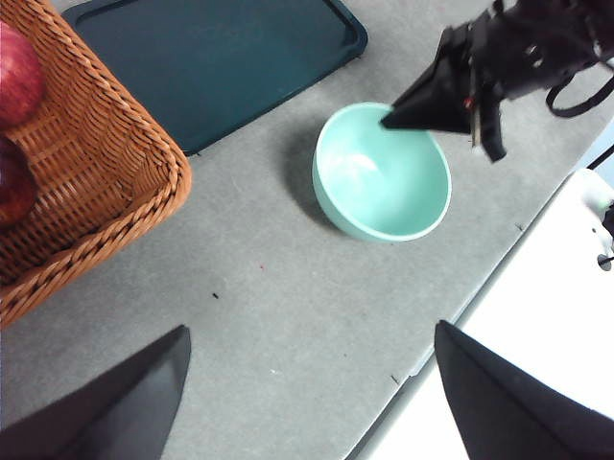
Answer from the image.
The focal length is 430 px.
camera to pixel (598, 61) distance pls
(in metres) Roughly 0.284 metres from the viewpoint.
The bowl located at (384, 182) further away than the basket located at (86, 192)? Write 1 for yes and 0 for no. 1
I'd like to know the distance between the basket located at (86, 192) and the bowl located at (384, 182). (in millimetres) The distance is about 253 millimetres.
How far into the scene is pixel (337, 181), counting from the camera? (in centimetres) 40.6 centimetres.
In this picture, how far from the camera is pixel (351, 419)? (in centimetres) Around 33.3 centimetres.
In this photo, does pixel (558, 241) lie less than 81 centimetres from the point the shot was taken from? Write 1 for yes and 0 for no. 1
